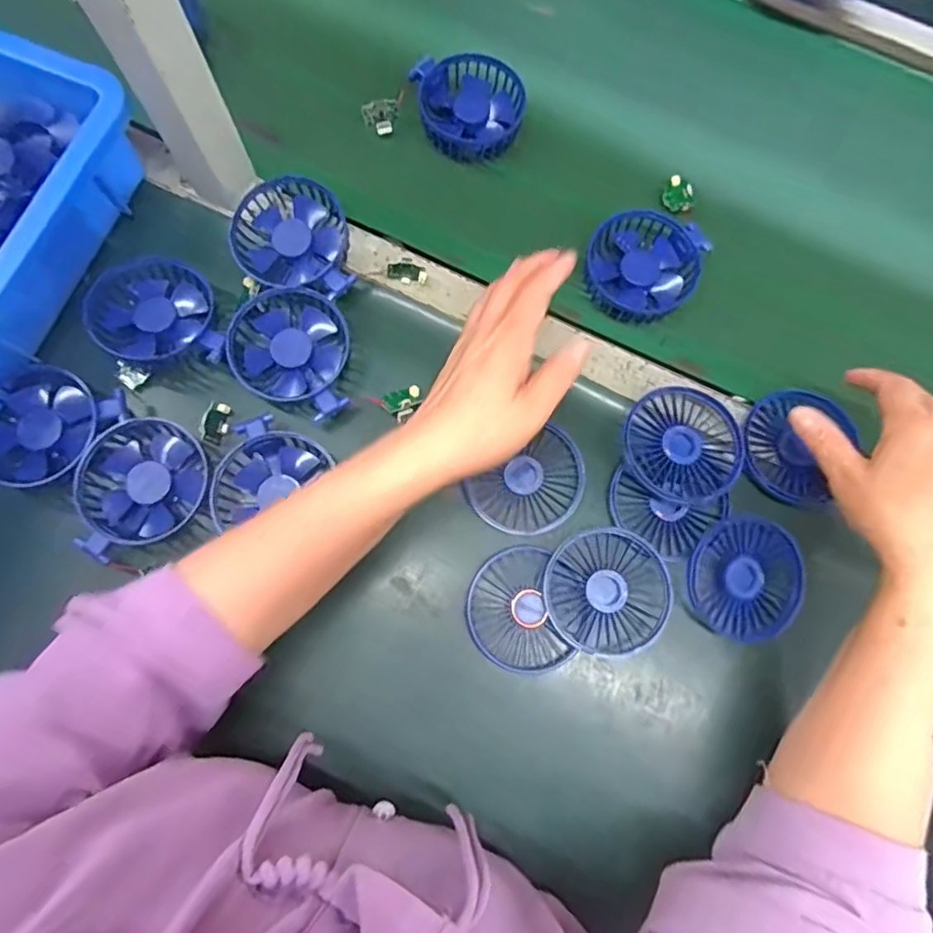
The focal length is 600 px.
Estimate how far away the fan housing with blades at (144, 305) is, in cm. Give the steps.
Opposite edges: (82, 311), (214, 311)
Real size ≈ 10.0 cm
Size in the image = 214 − 82 = 132 px
Distance = focal length × real size ÷ size in the image = 600 × 10.0 ÷ 132 = 45.5 cm
